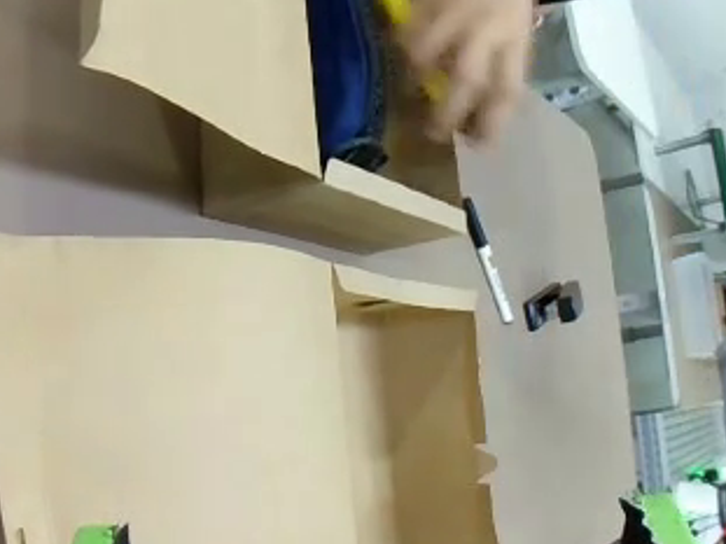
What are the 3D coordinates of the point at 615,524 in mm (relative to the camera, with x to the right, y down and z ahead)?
(339, 334, 1064)

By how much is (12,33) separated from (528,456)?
0.649m

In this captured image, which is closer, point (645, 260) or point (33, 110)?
point (33, 110)

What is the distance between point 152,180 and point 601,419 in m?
0.775

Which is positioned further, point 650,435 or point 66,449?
point 650,435

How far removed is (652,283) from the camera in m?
2.219

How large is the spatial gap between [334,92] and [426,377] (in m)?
0.232

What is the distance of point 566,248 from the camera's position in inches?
40.89

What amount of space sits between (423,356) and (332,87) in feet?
0.731

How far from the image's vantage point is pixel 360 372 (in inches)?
23.96

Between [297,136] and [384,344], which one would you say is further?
[384,344]

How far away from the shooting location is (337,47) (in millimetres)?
508

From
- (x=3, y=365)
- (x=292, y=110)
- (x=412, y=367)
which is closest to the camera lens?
(x=3, y=365)

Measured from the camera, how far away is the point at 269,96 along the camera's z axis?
0.420 metres

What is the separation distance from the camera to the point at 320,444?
1.335 feet

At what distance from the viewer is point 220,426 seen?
13.84 inches

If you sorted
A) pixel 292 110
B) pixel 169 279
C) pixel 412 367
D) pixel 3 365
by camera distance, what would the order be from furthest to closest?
pixel 412 367
pixel 292 110
pixel 169 279
pixel 3 365

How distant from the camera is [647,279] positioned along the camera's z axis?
223.2 cm

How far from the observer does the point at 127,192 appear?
443mm

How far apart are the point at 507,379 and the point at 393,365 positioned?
0.738ft

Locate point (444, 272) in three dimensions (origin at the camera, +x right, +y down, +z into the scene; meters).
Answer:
(0.072, 0.000, 0.744)

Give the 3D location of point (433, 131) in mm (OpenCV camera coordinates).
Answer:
(53, -105, 627)

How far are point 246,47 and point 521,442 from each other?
55.2cm
